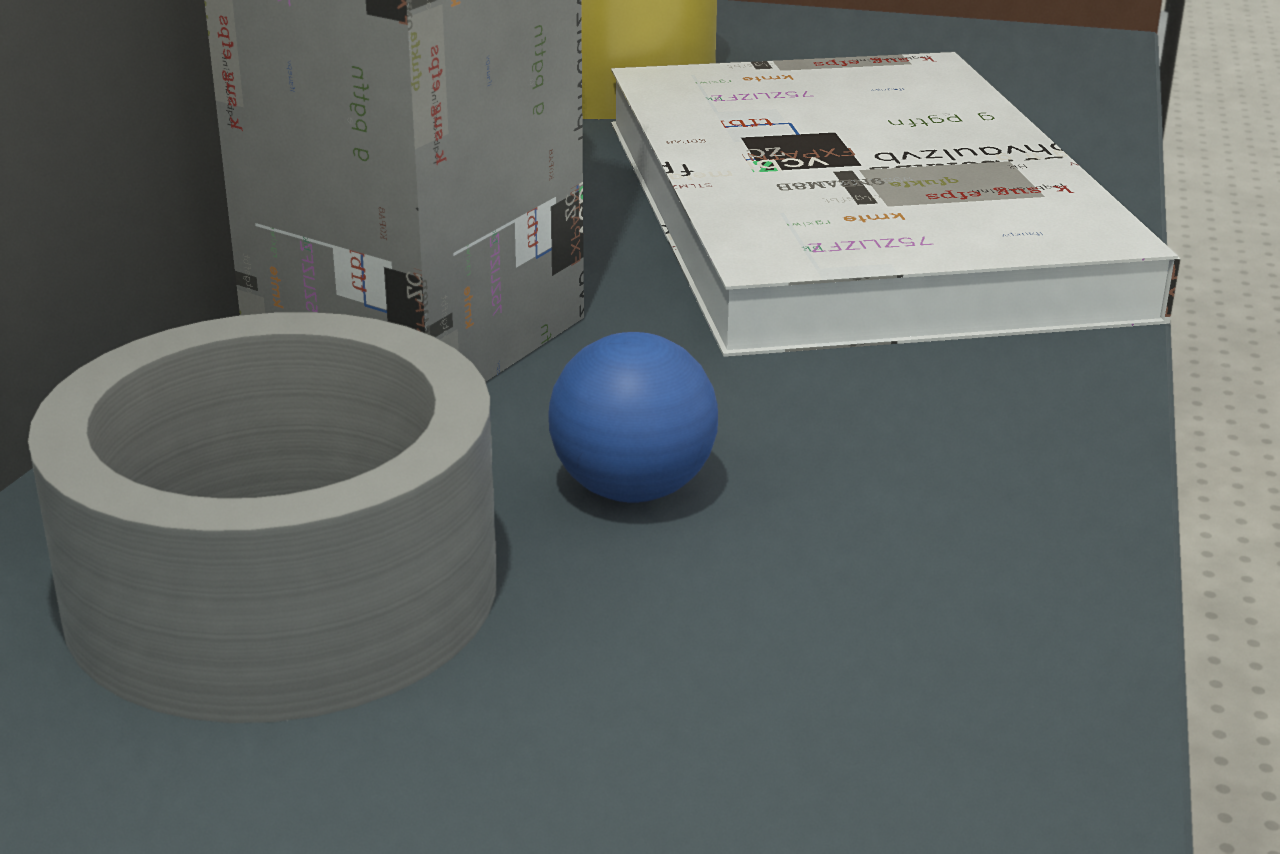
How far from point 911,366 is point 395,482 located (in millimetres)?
203

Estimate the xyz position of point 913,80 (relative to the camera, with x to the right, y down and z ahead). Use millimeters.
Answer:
(105, -133, 679)

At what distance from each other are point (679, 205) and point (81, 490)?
26.7 cm

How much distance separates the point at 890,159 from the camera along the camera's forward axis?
23.81 inches

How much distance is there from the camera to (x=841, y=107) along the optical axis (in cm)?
65.1

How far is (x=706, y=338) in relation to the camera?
0.535m

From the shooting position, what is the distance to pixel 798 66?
69.3cm

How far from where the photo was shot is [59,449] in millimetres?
377

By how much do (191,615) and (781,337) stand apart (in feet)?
0.730

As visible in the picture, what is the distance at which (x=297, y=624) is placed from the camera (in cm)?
36.3

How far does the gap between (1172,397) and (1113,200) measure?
0.093 metres

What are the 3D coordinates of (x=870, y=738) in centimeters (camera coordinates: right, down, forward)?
(4.8, 6.5, 37.1)

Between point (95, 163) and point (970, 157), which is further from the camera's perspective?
point (970, 157)

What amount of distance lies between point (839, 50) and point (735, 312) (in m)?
0.305

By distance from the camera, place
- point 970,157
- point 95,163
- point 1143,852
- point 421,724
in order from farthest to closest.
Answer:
point 970,157 > point 95,163 > point 421,724 > point 1143,852

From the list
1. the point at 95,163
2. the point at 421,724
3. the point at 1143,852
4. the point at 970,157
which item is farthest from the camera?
the point at 970,157

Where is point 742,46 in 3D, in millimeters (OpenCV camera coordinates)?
(46, -170, 792)

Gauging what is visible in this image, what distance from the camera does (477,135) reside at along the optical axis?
0.472 m

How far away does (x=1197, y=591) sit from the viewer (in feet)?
5.891

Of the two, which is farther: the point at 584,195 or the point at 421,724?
the point at 584,195

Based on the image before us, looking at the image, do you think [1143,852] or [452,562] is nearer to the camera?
[1143,852]

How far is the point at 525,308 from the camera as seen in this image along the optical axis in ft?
1.689

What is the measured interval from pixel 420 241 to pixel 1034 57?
0.410m
